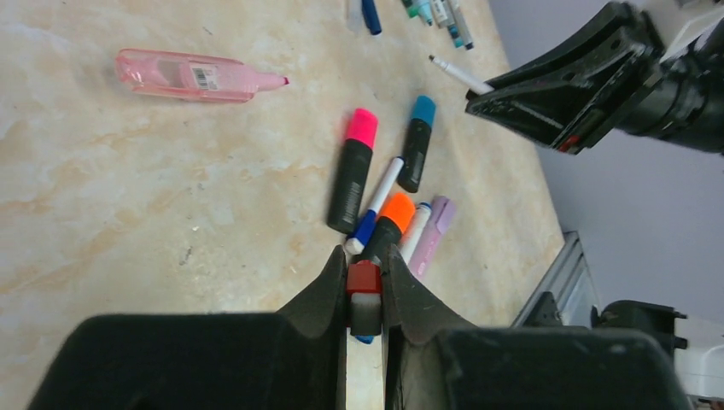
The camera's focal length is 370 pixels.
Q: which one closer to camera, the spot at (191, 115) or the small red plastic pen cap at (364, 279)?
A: Looking at the spot at (191, 115) and the small red plastic pen cap at (364, 279), what sits nearer the lens is the small red plastic pen cap at (364, 279).
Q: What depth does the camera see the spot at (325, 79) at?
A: In camera coordinates, the spot at (325, 79) has a depth of 30.8cm.
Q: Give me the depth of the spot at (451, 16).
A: The range from the camera to the spot at (451, 16) is 48.4cm.
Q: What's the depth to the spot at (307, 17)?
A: The z-distance from the camera to the spot at (307, 17) is 30.6cm.
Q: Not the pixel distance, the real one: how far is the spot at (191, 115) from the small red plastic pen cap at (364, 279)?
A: The straight-line distance between the spot at (191, 115) and the small red plastic pen cap at (364, 279) is 16.9cm.
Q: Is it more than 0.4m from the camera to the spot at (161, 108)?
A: Nope.
